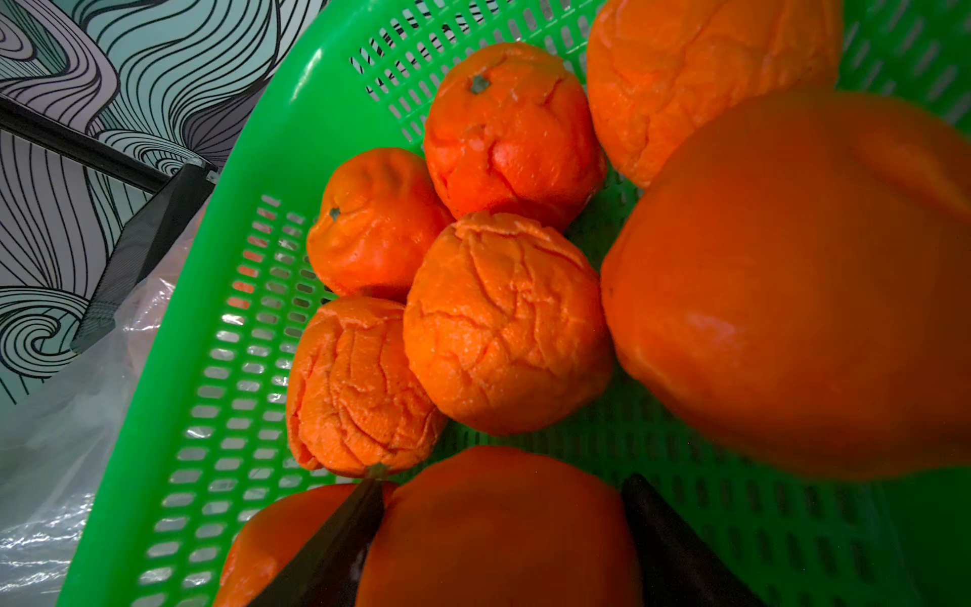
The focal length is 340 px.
The sideways direction that takes the gripper away from the green basket near 821,545 is left.
To get the green basket near 821,545 to the position of the orange near 787,266, move it in camera terms 3.5 centimetres to the left, 6.4 centimetres up and 3.1 centimetres back.
